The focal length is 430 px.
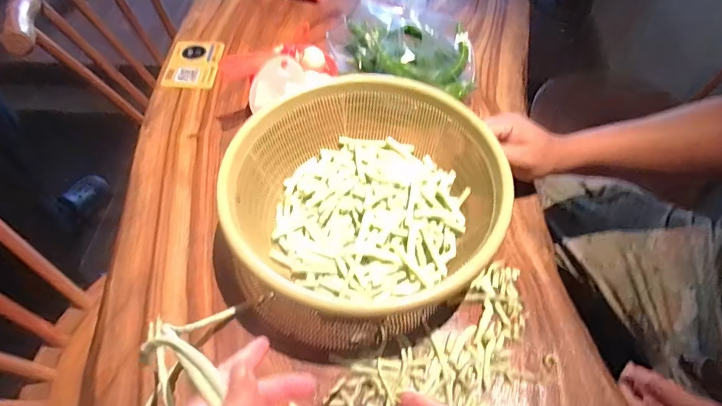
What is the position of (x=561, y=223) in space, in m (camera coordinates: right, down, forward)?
(0.356, 0.036, 0.766)

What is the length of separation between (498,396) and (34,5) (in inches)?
38.19

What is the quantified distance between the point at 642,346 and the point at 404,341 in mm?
387

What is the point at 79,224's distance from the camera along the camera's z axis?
1372mm

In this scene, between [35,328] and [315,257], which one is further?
[35,328]

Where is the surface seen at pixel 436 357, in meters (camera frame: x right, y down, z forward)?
(0.084, 0.171, 0.476)

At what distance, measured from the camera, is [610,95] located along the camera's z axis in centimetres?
157.9

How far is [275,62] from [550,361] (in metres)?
0.519

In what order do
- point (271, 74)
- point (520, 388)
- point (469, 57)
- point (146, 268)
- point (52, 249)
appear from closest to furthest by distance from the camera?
point (520, 388) < point (146, 268) < point (271, 74) < point (469, 57) < point (52, 249)

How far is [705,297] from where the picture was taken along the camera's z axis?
60.4 cm

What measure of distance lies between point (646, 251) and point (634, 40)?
121.6 cm

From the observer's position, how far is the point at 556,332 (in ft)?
1.639

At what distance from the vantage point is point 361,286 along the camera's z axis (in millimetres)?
484

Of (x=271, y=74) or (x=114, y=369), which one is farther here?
(x=271, y=74)

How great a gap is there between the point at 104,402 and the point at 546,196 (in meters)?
0.741

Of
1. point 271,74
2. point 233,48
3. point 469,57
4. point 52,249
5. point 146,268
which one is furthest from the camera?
point 52,249

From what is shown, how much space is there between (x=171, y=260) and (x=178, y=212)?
0.249 feet

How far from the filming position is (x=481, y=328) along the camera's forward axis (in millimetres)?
495

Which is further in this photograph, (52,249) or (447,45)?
(52,249)

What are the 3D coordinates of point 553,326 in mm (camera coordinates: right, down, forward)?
(225, 144, 503)

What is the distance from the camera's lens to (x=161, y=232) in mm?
580

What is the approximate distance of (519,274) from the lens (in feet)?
1.762

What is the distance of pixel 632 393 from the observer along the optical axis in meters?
0.528
